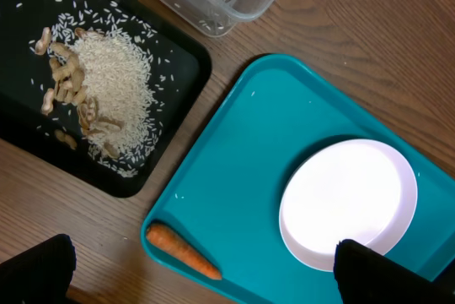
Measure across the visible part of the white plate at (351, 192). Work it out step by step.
True size ≈ 19.0 cm
Edge pixels: (279, 223), (416, 182)
Size in pixels = √((416 - 279)² + (223 - 182)²) = 143 px
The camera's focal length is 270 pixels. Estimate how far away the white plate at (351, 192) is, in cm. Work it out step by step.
Depth = focal length × true size / size in pixels = 270 × 19.0 / 143 = 35.9 cm
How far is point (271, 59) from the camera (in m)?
0.300
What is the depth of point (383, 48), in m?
0.324
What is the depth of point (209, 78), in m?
0.302
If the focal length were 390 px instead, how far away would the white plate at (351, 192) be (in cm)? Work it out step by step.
Depth = focal length × true size / size in pixels = 390 × 19.0 / 143 = 51.8 cm
